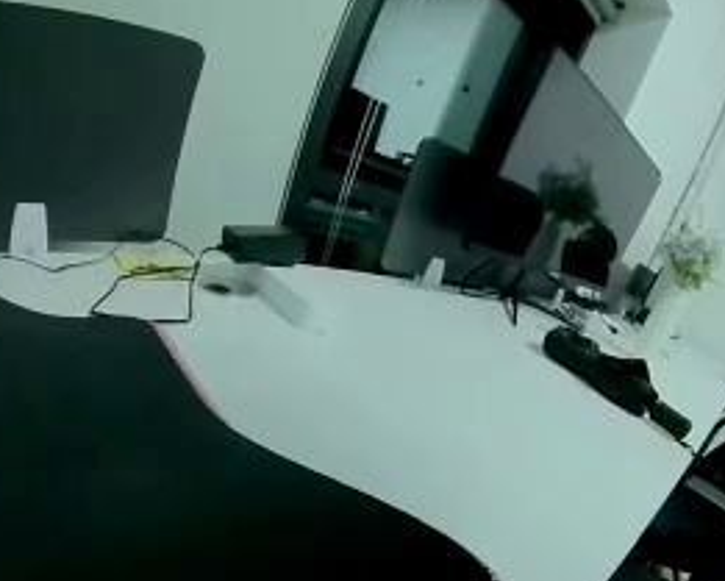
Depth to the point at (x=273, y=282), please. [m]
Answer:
0.507 metres
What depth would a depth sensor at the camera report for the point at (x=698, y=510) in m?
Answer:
0.683 metres
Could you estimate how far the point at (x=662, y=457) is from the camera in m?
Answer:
0.396 metres
